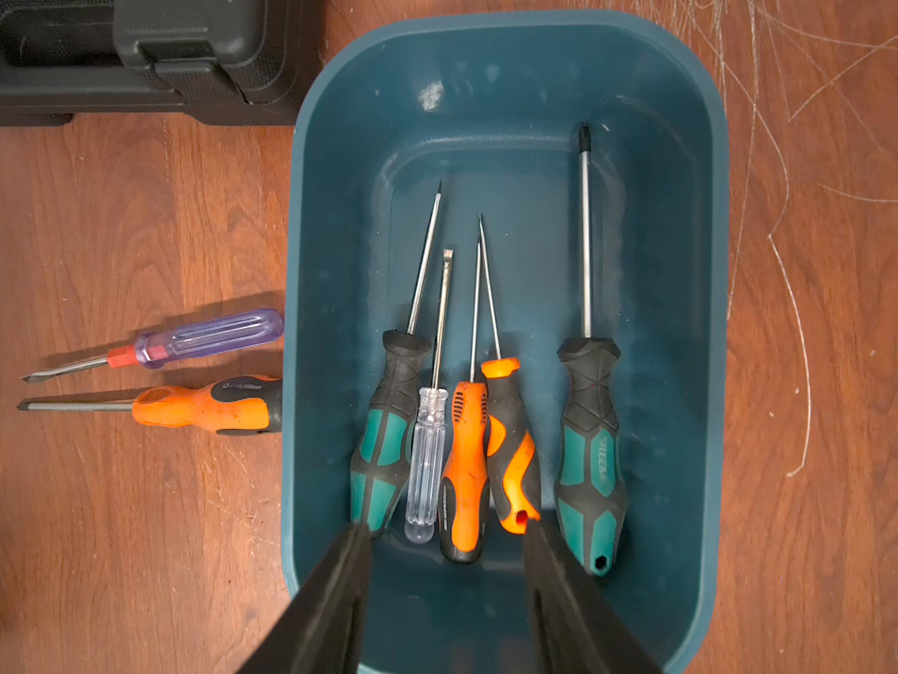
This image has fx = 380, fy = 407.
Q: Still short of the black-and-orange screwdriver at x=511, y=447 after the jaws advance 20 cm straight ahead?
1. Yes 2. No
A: 2
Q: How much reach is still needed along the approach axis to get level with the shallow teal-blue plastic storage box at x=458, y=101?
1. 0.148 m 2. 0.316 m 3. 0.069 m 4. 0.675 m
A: 1
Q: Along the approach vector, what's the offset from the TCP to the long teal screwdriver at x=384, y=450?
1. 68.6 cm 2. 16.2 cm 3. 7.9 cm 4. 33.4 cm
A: 3
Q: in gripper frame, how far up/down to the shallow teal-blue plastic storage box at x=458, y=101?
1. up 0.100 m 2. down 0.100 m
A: 1
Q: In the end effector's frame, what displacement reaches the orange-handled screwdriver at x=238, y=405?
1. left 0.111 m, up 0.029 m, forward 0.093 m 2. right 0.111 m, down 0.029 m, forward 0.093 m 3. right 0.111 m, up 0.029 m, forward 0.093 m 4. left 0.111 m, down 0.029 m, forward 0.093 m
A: 4
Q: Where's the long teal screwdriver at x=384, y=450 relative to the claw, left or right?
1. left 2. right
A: 1
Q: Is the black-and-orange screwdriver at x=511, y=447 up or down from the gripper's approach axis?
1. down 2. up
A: 1
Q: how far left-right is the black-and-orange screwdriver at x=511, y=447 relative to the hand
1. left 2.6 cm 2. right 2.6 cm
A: 2
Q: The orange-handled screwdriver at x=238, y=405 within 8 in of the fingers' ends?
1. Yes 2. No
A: 1
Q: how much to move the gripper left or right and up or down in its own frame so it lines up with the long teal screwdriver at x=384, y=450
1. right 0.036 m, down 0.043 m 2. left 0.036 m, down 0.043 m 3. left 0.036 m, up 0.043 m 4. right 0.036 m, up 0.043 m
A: 2
